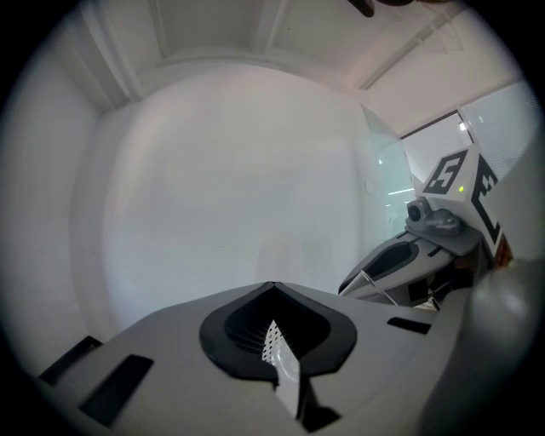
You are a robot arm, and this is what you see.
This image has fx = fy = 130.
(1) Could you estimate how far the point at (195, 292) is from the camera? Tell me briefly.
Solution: Somewhere near 54.0 centimeters.
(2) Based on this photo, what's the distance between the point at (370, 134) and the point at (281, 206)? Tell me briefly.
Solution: Around 118.6 centimeters, point to point.
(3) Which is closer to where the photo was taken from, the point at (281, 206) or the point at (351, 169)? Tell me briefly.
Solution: The nearer one is the point at (281, 206).
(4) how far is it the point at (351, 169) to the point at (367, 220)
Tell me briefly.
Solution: Somewhere around 41.1 centimeters.
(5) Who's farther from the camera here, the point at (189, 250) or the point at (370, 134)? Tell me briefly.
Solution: The point at (370, 134) is further away.
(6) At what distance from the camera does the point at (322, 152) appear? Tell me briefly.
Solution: 79.3 centimeters.
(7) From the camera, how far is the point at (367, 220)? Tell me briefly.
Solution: Its depth is about 86.1 centimeters.
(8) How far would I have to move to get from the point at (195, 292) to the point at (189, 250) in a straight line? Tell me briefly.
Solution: Roughly 21.8 centimeters.
